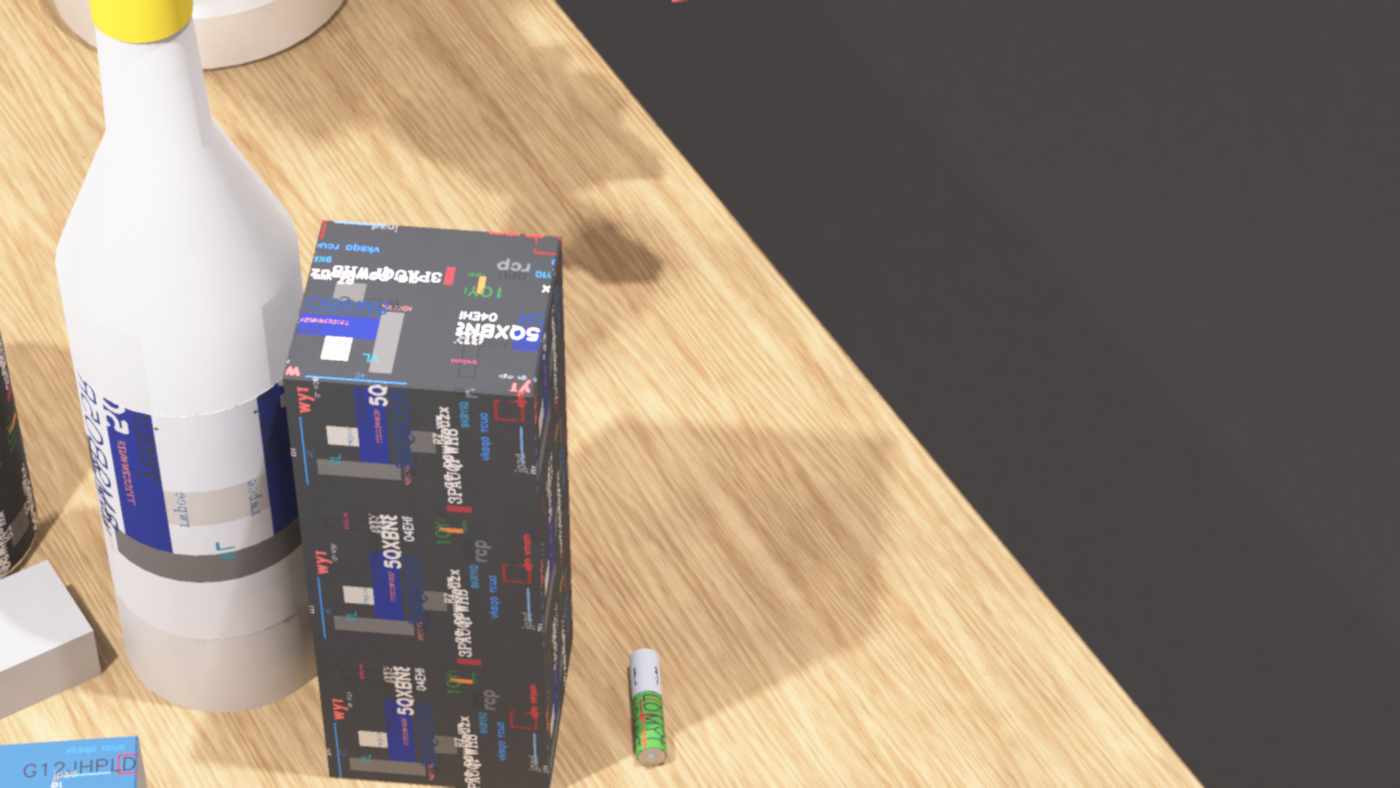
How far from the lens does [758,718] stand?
1160 mm

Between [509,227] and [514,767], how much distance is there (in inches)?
11.06

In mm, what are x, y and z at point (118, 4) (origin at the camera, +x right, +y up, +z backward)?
(-167, 112, -961)

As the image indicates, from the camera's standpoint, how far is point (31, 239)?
1.323m

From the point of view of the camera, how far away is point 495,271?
1030 millimetres

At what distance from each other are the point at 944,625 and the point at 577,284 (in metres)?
0.219

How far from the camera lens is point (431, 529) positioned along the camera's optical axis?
1042 mm

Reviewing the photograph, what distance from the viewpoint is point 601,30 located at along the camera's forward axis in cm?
259.4

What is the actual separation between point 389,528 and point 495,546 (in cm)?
3.4

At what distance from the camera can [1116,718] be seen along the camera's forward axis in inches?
45.74

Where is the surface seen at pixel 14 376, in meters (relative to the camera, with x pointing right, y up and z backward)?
(-0.261, 0.007, -1.271)

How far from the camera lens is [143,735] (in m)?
1.153

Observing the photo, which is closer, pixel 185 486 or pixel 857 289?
pixel 185 486

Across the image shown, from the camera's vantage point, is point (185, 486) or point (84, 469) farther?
point (84, 469)

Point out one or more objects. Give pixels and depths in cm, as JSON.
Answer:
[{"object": "battery", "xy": [647, 707], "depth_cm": 115.0}]

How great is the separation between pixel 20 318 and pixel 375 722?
0.896 feet

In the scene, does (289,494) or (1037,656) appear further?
(1037,656)

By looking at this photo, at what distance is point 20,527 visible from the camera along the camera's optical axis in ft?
3.913
